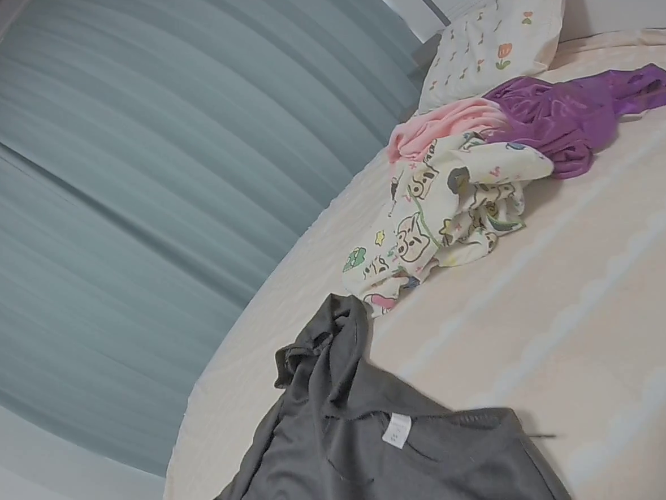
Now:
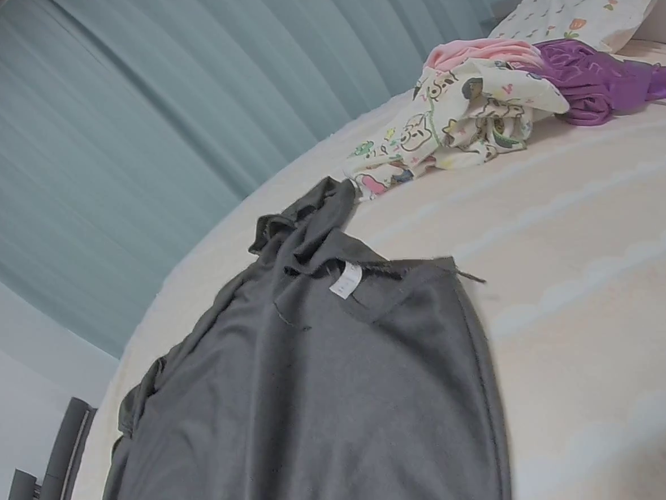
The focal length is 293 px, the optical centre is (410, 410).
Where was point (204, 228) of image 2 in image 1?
[214, 339]
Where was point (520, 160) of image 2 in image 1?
[526, 244]
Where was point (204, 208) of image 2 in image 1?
[209, 321]
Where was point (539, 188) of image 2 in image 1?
[559, 282]
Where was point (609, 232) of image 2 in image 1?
[649, 330]
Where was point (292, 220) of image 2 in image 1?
[310, 348]
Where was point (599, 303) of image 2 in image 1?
[662, 428]
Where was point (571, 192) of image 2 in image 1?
[594, 280]
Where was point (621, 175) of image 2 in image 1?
[635, 242]
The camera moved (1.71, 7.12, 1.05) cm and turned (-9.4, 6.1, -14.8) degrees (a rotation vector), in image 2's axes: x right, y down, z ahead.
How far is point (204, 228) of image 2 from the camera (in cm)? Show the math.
In image 1: (214, 339)
Lens distortion: too large to triangulate
Depth by eye: about 125.3 cm
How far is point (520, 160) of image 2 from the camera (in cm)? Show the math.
In image 1: (526, 244)
Lens distortion: too large to triangulate
Depth by eye: about 20.6 cm
